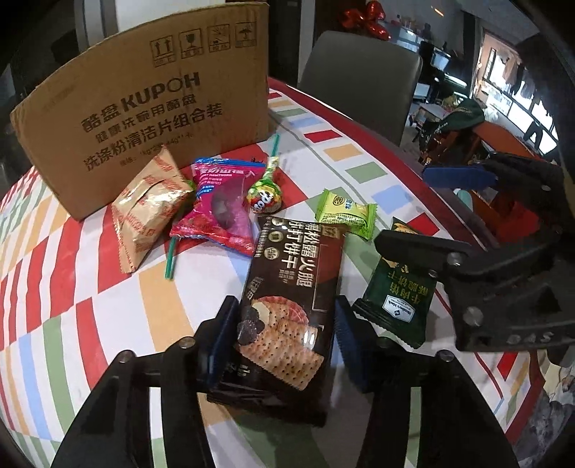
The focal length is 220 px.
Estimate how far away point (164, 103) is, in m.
0.130
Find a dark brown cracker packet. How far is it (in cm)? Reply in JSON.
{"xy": [276, 371], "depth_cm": 9.4}
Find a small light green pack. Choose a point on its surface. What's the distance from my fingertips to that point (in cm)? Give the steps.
Where the fingertips would meet: pixel (284, 302), depth ≈ 13.1 cm
Small light green pack: pixel (334, 208), depth ≈ 15.3 cm
Forward = object depth - fingertip depth = 15.3 - 13.1 = 2.2 cm
Right of the fingertips ≈ 3.5 cm
Down from the fingertips ≈ -6.0 cm
Straight-line distance = √(forward² + right² + down²) = √(2.2² + 3.5² + (-6.0)²) = 7.3 cm
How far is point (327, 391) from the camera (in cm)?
10.0
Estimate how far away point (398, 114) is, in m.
0.462
